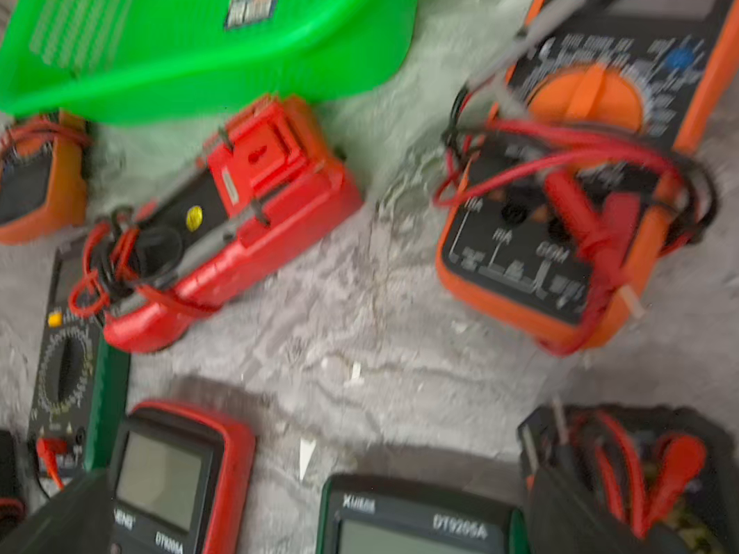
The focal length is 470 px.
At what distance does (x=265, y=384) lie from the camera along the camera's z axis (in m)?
0.286

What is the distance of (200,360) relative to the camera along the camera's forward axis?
31.4 cm

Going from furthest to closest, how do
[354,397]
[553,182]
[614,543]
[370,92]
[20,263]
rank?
[20,263] → [370,92] → [354,397] → [553,182] → [614,543]

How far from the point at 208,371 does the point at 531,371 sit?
20.1cm

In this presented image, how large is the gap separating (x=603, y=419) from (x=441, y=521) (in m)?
0.076

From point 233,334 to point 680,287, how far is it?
24.3cm

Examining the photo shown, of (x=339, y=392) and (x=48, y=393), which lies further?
(x=48, y=393)

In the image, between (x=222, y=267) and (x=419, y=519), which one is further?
(x=222, y=267)

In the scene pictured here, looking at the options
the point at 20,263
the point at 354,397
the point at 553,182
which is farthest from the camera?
the point at 20,263

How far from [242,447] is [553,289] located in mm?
178

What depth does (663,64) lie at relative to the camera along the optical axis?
0.618 feet

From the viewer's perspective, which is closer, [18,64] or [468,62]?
[468,62]

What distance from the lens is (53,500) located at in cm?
8.0

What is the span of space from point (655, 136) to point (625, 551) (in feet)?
0.501

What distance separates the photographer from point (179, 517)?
0.249m

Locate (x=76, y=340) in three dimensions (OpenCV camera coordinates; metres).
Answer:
(-0.225, 0.045, 0.339)

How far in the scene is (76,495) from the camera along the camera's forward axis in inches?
3.20

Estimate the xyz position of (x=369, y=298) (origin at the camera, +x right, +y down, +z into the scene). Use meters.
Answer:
(-0.002, 0.010, 0.269)

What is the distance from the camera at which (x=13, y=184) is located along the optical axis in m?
0.396

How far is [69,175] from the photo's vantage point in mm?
396

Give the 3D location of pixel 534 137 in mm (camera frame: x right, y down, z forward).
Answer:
(64, -53, 189)

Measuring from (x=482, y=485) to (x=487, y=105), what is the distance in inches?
7.14

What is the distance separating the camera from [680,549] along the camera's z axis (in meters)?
0.164
